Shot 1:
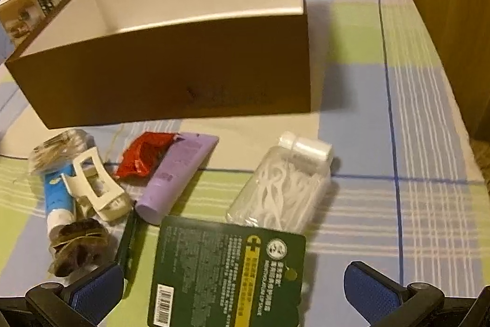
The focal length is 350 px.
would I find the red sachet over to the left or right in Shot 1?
Left.
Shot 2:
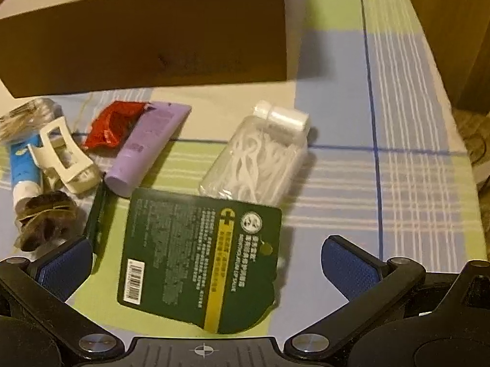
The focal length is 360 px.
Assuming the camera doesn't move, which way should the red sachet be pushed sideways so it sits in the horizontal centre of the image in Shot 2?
Right.
